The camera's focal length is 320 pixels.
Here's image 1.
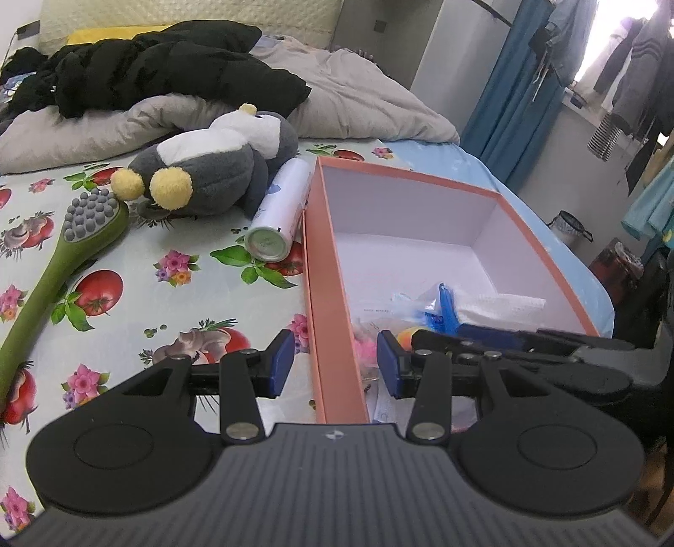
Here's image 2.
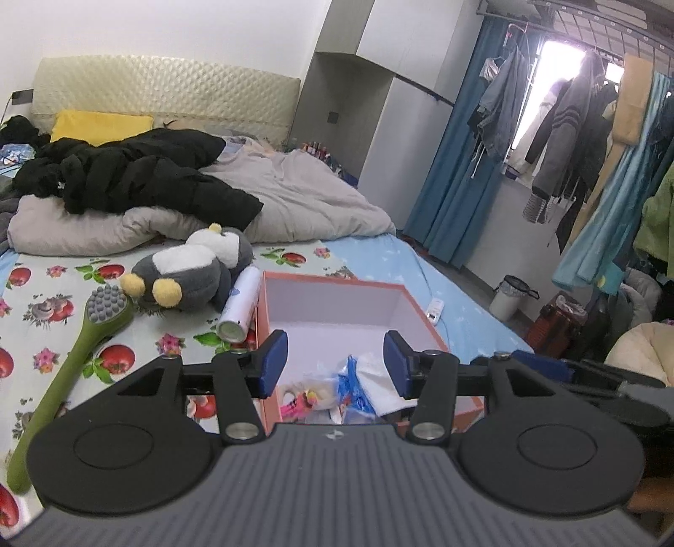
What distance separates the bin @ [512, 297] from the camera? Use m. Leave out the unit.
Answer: 1.967
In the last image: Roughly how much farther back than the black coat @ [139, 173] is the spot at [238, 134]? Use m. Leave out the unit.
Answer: 1.161
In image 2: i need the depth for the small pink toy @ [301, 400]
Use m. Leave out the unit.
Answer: 0.418
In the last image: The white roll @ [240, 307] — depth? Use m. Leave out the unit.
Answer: 0.569
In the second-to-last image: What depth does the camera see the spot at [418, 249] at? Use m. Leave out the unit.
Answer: 0.481
